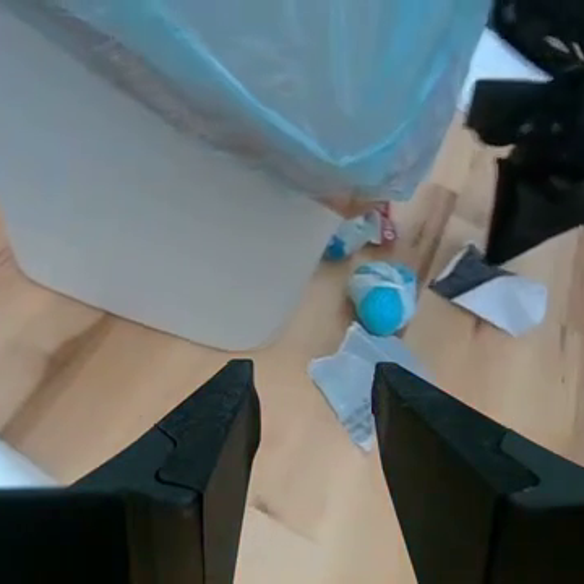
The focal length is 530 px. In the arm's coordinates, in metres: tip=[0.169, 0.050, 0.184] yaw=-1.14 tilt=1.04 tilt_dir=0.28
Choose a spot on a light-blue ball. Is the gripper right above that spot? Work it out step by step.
Light-blue ball: at (383, 296)
Spot straight below the gripper: (198, 576)
Error right in the picture ≈ 0.107 m
Error up in the picture ≈ 0.171 m
Picture right, in the arm's axes = (cos(yaw), sin(yaw)) = (cos(-1.14), sin(-1.14)) = (0.418, -0.909)
Picture up, in the arm's axes = (-sin(yaw), cos(yaw)) = (0.909, 0.418)
Move = error right × picture right + error up × picture up = 0.107 × (0.418, -0.909) + 0.171 × (0.909, 0.418) = (0.200, -0.026) m
New position = tip + move = (0.169, 0.050) + (0.200, -0.026) = (0.369, 0.024) m
Distance to move = √(0.200² + (-0.026)²) = 0.202 m
Lined up (within 0.02 m)? 0.202 ≥ 0.02, so no
